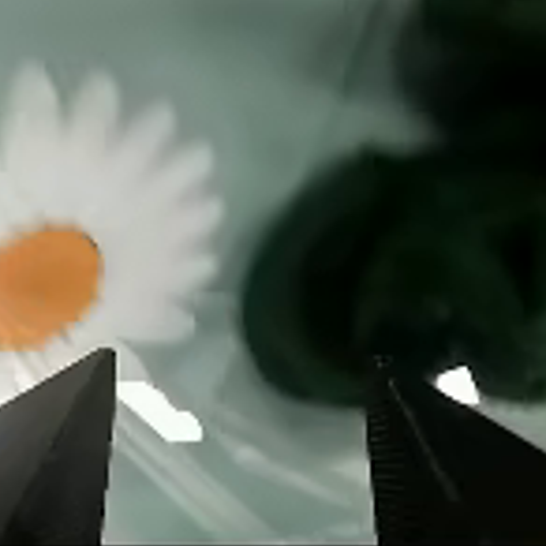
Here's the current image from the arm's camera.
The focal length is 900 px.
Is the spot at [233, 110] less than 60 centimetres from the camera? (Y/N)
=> Y
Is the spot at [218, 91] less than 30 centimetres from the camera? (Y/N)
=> Y
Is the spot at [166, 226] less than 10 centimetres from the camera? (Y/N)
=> N
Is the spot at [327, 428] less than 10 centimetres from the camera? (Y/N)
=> N
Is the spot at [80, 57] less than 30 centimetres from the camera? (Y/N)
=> Y
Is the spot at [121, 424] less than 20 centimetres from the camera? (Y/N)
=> N
